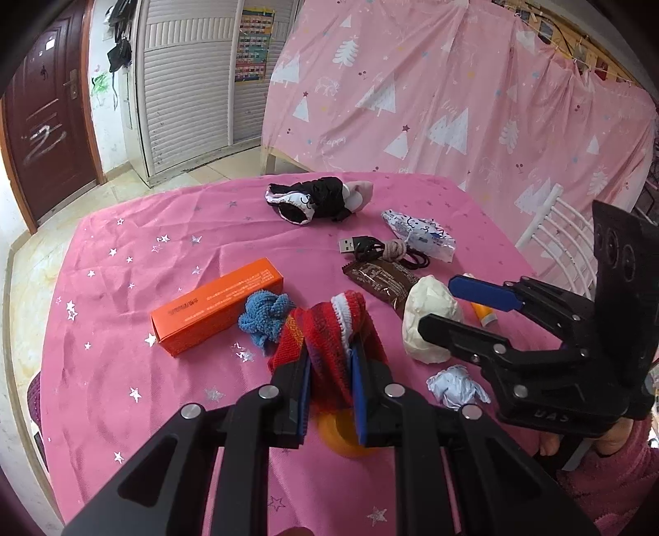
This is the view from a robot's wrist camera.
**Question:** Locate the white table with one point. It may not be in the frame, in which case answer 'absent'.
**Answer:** absent

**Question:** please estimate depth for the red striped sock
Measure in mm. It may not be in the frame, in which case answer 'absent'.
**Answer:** About 105 millimetres

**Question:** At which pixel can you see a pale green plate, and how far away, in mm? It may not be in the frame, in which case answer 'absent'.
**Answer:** absent

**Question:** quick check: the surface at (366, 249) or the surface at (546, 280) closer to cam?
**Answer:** The surface at (366, 249)

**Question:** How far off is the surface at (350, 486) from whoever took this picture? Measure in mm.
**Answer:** About 108 millimetres

